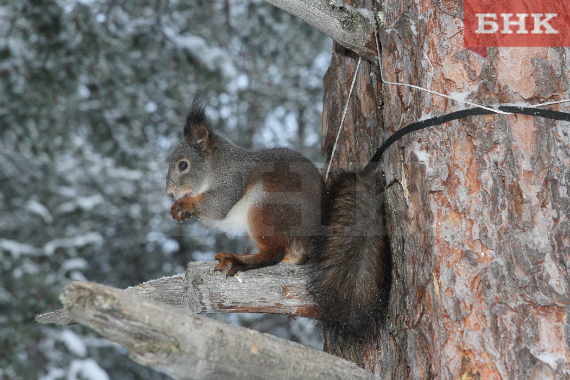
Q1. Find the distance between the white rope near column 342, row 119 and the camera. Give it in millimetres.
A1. 648 mm

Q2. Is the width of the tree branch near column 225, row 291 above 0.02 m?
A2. Yep

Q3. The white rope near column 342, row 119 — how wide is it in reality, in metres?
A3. 0.003 m

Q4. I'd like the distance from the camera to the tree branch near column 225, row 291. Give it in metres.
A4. 0.554 m

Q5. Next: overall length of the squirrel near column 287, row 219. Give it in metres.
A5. 0.210 m

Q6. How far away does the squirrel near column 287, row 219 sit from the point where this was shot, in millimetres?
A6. 602 mm

